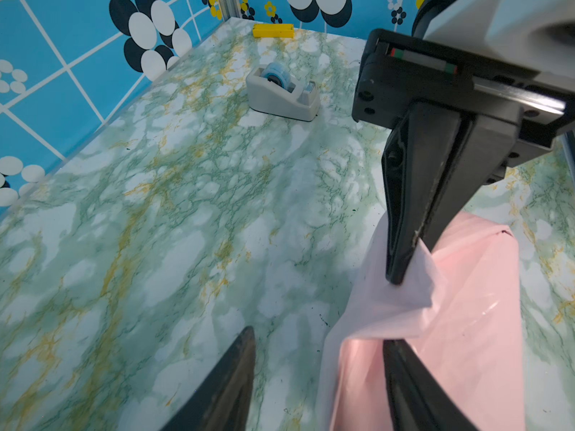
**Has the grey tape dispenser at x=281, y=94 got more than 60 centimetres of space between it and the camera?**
No

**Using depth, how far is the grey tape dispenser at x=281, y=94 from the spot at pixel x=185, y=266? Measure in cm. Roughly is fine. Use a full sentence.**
The estimated distance from the spot at pixel x=185, y=266 to the grey tape dispenser at x=281, y=94 is 27 centimetres.

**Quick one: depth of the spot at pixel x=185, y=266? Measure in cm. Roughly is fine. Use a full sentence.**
From the viewpoint of this photo, the spot at pixel x=185, y=266 is 30 centimetres away.

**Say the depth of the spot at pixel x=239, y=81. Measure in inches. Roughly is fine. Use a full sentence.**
From the viewpoint of this photo, the spot at pixel x=239, y=81 is 18 inches away.

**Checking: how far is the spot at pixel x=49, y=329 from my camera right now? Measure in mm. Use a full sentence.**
From the viewpoint of this photo, the spot at pixel x=49, y=329 is 283 millimetres away.

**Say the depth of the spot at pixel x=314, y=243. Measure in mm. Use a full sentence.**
The distance from the camera to the spot at pixel x=314, y=243 is 294 millimetres.

